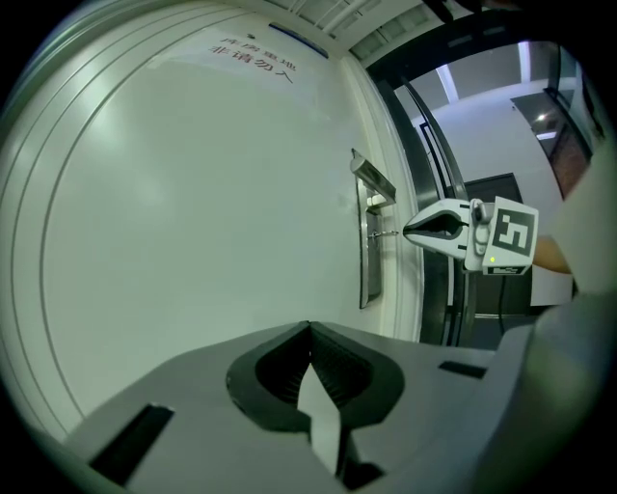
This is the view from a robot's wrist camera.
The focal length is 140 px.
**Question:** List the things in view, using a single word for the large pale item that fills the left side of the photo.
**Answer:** Door

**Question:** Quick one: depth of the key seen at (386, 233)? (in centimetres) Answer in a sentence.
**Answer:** The camera is 28.9 centimeters from the key seen at (386, 233).

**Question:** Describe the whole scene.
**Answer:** A fisheye view shows a large pale door with red Chinese lettering near the top and a metal handle and plate on its right side. A white and black gripper with a square black-and-white marker is held near the handle, while another gripper's dark jaws fill the bottom of the view. A room with ceiling lights can be seen at the right.

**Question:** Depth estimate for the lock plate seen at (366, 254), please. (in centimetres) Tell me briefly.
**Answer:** Around 25.8 centimeters.

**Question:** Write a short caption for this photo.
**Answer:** Gripper reaching toward a door lock

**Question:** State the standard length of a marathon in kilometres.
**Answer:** About 42.2 kilometres

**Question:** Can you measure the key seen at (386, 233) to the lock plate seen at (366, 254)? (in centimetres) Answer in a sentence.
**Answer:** They're about 7.8 centimeters apart.

